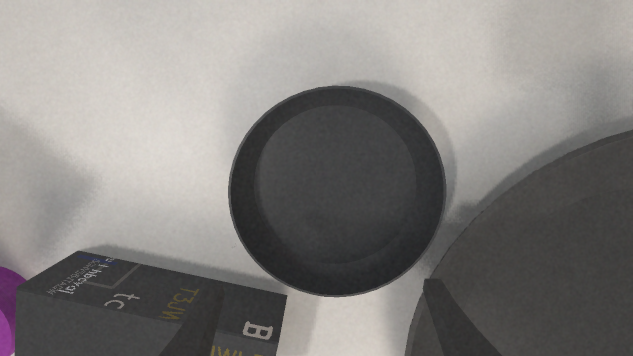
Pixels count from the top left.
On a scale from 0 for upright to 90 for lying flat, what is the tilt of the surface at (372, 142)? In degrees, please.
90°

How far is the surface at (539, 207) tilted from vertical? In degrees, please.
68°

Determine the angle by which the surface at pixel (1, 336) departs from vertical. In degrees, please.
90°

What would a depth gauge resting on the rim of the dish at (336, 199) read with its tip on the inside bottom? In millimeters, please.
18 mm

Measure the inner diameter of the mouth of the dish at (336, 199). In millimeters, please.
89 mm

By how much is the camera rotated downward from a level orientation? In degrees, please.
78°

